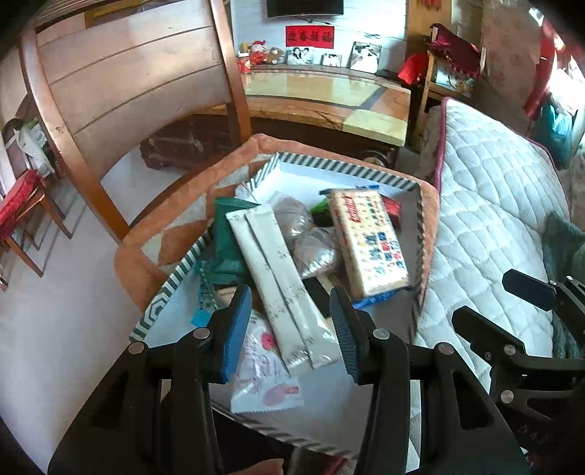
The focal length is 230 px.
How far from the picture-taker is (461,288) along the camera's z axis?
23.4 centimetres

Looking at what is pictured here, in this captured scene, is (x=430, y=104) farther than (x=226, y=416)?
Yes

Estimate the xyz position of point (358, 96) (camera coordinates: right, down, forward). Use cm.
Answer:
(26.3, -53.9, 70.0)

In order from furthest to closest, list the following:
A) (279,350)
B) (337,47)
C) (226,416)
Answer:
(337,47)
(279,350)
(226,416)

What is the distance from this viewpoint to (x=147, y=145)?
1068 millimetres

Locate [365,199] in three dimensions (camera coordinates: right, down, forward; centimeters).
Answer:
(7.6, -4.0, 21.5)

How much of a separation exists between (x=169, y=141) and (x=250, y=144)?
31.49 inches

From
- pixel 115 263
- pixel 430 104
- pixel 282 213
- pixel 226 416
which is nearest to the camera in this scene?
pixel 226 416

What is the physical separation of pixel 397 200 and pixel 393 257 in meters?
0.14

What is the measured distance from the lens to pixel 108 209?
24.6 centimetres

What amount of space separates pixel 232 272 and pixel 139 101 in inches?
12.21

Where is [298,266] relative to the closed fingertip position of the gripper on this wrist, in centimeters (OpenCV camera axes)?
(0.8, -1.1, 6.5)

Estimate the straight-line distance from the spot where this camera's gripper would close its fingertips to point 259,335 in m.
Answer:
0.05

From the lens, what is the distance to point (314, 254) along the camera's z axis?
0.20 m

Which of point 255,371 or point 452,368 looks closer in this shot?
point 452,368

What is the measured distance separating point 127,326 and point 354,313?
0.97 m

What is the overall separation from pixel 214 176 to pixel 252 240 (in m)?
0.23

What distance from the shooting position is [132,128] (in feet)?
0.83

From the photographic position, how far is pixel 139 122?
0.851 feet

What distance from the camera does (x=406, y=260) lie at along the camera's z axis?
0.729 feet

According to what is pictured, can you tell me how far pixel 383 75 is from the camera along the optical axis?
4.326ft

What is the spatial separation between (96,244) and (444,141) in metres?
1.63

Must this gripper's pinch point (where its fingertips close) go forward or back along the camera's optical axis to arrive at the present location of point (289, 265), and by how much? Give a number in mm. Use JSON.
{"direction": "forward", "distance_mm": 54}

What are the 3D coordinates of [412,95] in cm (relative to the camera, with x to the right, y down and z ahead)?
(83.6, -96.8, 112.5)

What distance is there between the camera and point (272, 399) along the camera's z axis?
0.450 feet

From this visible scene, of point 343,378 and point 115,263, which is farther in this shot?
point 115,263

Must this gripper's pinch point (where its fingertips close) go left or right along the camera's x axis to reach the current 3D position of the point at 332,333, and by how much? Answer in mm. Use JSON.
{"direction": "right", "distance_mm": 34}
